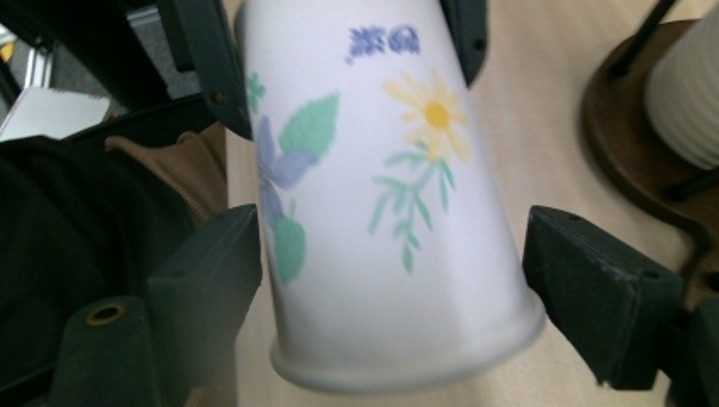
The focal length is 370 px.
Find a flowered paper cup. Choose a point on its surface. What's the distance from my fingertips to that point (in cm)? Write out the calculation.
Where the fingertips would meet: pixel (388, 224), depth: about 11.2 cm
Flowered paper cup: pixel (407, 306), depth: about 5.4 cm
Forward = object depth - fingertip depth = 5.4 - 11.2 = -5.8 cm
Right of the fingertips: about -0.2 cm
Down from the fingertips: about 0.9 cm
Total distance = sqrt(forward^2 + right^2 + down^2) = sqrt((-5.8)^2 + (-0.2)^2 + 0.9^2) = 5.9 cm
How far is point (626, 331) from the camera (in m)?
0.063
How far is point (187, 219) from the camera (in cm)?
27.4
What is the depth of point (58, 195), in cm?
24.7
